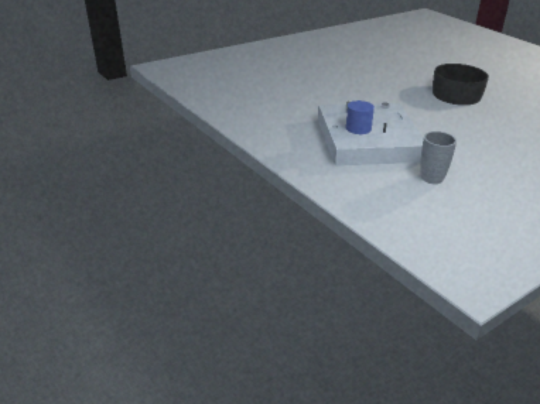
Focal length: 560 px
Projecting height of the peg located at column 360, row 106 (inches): 1.7
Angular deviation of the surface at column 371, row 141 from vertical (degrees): 87
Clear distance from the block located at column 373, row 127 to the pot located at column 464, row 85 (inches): 5.6
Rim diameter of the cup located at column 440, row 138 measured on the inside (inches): 1.9
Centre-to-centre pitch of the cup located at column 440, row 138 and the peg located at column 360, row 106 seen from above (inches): 6.5
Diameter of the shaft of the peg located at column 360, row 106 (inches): 1.9
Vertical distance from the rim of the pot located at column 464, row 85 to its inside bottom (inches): 1.8
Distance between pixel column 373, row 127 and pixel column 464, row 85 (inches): 11.1
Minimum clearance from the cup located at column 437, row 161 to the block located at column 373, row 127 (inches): 1.2
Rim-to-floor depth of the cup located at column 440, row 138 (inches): 2.8
